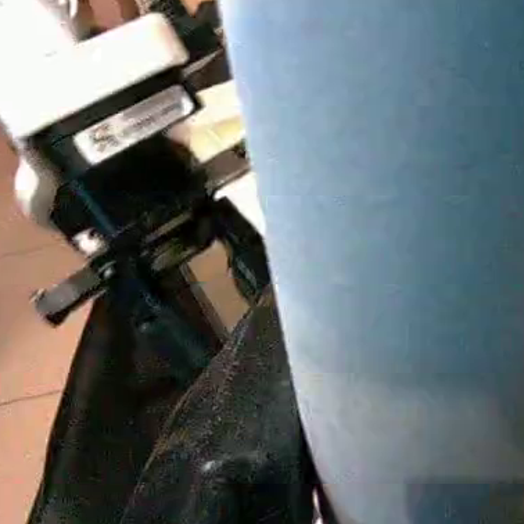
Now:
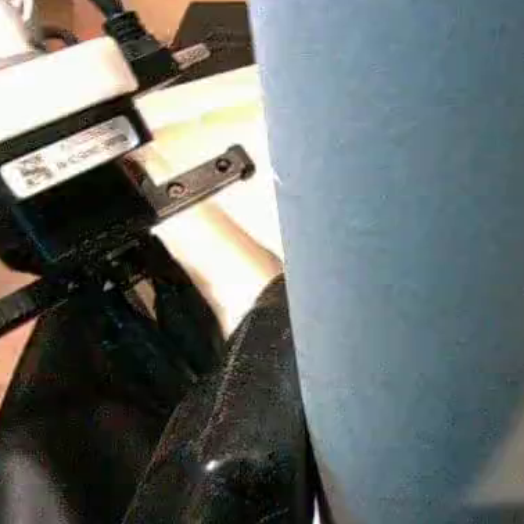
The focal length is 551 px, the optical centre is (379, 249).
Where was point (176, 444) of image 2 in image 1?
on the gripper
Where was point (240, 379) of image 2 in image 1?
on the gripper
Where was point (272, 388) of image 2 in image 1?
on the gripper
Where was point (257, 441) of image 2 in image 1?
on the gripper
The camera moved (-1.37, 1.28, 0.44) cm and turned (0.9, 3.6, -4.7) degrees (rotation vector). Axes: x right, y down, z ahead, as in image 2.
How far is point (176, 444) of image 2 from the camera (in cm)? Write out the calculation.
Match in image 1: it moves with the camera, so can't triangulate
Depth by eye ≈ 6.7 cm
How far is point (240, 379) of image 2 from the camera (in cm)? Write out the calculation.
Match in image 1: it moves with the camera, so can't triangulate
Depth by eye ≈ 7.4 cm
